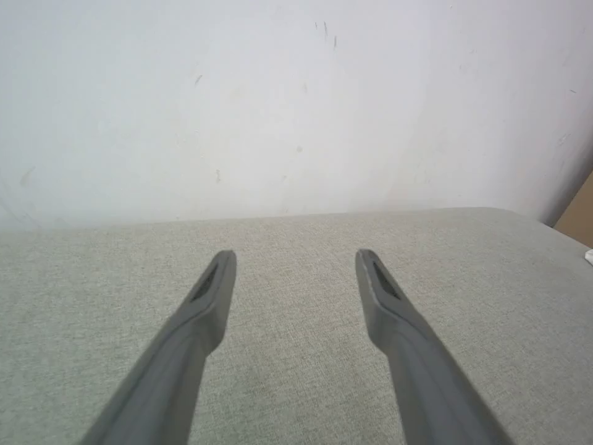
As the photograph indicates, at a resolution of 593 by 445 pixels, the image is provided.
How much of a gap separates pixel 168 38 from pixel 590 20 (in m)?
0.78

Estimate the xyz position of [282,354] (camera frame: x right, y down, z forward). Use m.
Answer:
(-0.009, 0.086, 0.199)

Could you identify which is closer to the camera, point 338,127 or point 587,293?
point 587,293

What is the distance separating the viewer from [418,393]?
0.06 metres

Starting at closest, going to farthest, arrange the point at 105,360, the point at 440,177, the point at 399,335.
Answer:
1. the point at 399,335
2. the point at 105,360
3. the point at 440,177

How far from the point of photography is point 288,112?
0.42m

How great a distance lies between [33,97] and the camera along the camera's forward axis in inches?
12.29

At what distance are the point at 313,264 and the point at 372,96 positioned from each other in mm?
310

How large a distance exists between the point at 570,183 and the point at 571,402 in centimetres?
97.5

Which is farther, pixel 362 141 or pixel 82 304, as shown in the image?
pixel 362 141

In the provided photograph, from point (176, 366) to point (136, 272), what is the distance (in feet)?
0.70

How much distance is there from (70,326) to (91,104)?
0.26 m

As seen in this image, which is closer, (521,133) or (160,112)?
(160,112)

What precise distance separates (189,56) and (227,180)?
0.555ft

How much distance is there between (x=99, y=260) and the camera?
257 millimetres

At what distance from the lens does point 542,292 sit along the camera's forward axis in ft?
0.96

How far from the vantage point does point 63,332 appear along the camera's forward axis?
0.628 feet

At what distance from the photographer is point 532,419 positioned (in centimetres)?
17.6

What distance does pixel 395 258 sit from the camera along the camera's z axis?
312 mm

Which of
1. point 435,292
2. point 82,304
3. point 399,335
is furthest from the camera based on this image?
point 435,292

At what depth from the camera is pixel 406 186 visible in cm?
60.6

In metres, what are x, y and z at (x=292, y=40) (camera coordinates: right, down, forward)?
(-0.006, -0.229, 0.374)

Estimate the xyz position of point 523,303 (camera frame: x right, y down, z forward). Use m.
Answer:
(0.212, 0.076, 0.274)
